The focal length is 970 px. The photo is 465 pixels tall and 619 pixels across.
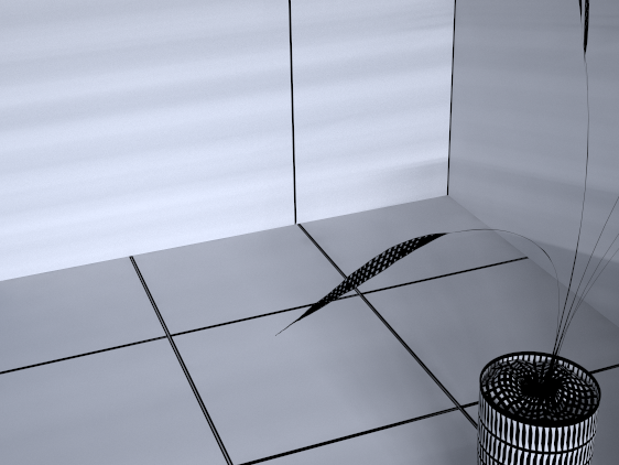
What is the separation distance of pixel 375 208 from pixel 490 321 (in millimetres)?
810

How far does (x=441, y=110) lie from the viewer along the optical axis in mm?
3466

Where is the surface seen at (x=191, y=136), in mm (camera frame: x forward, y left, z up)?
(3147, 387, 316)

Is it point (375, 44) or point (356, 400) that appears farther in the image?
point (375, 44)

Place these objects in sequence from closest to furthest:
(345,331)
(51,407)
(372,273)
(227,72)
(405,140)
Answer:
(372,273) < (51,407) < (345,331) < (227,72) < (405,140)

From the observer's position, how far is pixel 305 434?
242 centimetres

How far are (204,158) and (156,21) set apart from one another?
1.62 ft

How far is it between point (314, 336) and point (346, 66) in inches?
38.3

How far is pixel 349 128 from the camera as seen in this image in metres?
3.36

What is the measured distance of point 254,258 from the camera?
3.22 m

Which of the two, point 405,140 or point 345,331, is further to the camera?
point 405,140

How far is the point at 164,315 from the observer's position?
291 cm

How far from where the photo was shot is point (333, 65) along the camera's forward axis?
10.6 feet

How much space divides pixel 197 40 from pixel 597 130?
1.23 meters

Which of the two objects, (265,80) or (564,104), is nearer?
(564,104)

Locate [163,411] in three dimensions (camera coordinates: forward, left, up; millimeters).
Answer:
(2502, 373, -454)

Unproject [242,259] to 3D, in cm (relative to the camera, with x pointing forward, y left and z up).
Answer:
(322, 22, -9)

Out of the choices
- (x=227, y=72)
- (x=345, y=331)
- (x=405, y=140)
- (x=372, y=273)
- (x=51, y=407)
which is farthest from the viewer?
(x=405, y=140)

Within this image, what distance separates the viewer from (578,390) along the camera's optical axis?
1852 millimetres

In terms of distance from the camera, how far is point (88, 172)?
3.07 metres

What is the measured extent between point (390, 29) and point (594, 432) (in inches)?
70.6

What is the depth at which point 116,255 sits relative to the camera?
3.23 metres

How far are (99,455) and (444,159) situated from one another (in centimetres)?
176
